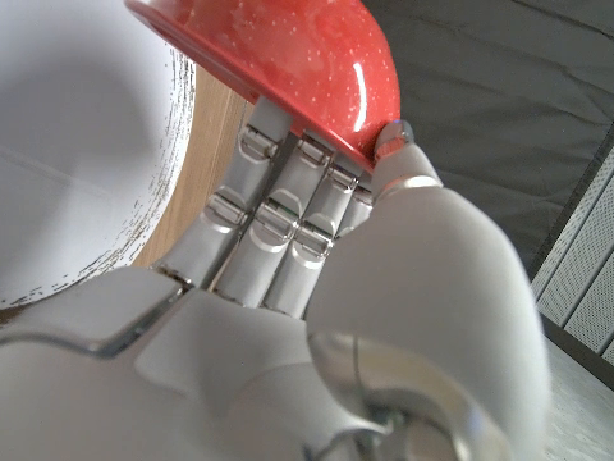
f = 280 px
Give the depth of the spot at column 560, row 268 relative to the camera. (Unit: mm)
1375

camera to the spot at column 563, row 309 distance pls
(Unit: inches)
55.4

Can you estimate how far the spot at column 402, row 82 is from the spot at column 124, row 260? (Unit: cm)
71.4

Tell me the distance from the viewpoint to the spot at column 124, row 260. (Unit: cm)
27.1

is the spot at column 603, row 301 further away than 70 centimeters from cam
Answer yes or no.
yes

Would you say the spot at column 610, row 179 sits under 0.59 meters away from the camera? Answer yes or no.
no

